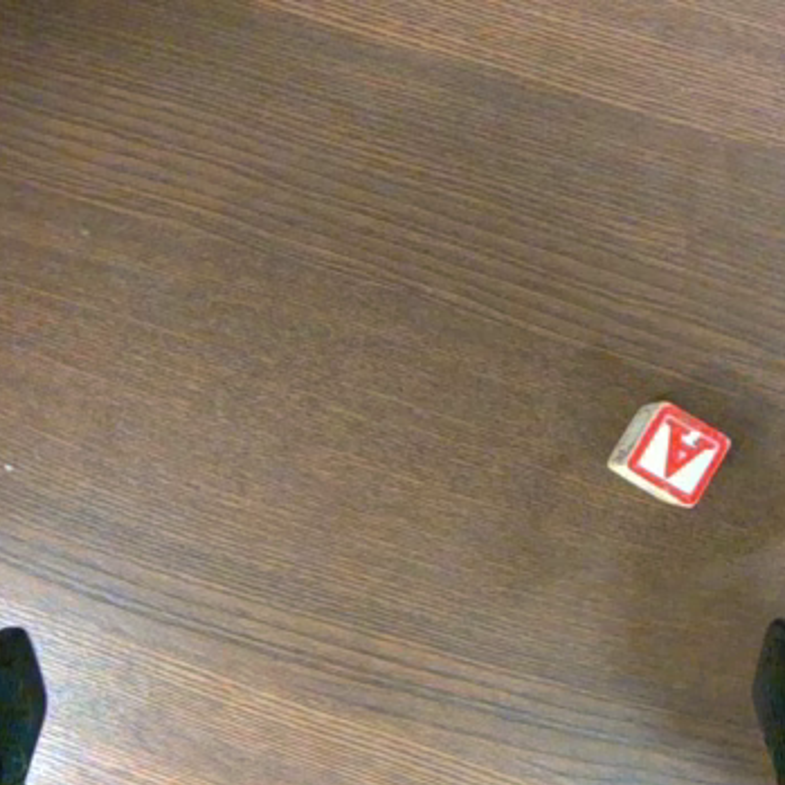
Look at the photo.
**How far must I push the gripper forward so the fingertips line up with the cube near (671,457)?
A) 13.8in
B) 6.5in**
B

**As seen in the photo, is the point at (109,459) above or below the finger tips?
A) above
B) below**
A

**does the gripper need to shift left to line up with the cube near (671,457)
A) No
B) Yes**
A

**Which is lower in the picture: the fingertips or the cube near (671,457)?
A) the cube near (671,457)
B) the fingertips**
B

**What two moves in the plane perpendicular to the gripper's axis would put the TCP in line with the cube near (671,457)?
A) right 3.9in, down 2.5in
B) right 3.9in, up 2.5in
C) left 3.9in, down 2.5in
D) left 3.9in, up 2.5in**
A

